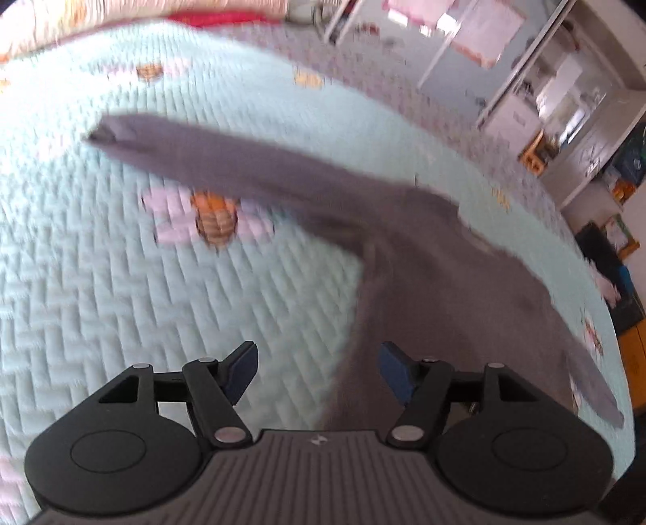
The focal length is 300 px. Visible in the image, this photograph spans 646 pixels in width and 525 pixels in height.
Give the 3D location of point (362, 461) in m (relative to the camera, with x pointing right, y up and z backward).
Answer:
(0.009, -0.038, -0.052)

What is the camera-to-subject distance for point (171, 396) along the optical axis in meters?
0.08

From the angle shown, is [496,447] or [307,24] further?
[307,24]

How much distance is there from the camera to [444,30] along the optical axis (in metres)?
1.53

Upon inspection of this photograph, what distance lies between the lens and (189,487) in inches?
1.67

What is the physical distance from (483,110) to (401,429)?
8.507 feet

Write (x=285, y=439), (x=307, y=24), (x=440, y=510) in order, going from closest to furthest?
(x=440, y=510)
(x=285, y=439)
(x=307, y=24)

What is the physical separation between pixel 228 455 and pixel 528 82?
116.79 inches

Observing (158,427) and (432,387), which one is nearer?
(158,427)

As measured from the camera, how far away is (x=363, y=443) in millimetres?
57

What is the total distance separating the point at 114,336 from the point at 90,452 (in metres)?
0.14

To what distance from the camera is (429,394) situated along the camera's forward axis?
0.243ft

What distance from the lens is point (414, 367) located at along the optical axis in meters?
0.09

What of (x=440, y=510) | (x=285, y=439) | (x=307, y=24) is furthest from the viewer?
(x=307, y=24)

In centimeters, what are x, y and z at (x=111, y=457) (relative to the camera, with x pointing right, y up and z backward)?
(-4.4, -3.9, -4.3)

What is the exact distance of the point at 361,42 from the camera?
1.73 meters

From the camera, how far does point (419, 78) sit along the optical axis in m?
1.84

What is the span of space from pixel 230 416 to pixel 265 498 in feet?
0.09

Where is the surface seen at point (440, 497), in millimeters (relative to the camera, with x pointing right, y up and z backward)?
(22, -41, -41)

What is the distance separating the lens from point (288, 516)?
0.04m

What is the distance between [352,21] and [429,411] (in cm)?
245.5

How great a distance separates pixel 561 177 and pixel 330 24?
2.41 metres

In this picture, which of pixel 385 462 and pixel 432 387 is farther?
pixel 432 387
